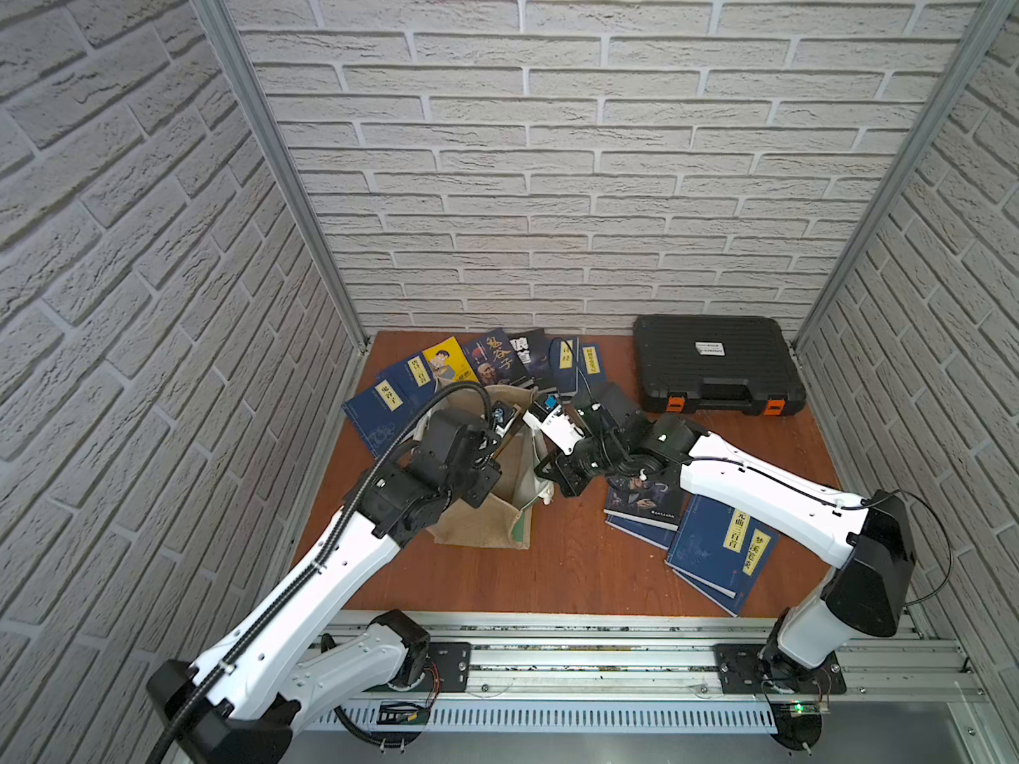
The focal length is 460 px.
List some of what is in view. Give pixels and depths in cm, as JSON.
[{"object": "black plastic tool case", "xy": [705, 362], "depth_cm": 110.1}]
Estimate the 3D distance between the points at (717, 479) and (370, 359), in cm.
97.7
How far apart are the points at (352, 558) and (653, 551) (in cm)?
60.3
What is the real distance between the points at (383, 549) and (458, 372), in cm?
69.4
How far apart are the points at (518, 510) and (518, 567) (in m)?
0.226
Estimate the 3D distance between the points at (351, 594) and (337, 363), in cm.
83.1
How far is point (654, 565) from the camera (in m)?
0.870
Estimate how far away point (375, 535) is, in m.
0.455
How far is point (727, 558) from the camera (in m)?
0.853
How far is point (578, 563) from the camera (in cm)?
87.0
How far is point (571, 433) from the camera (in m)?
0.675
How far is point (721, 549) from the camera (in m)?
0.864
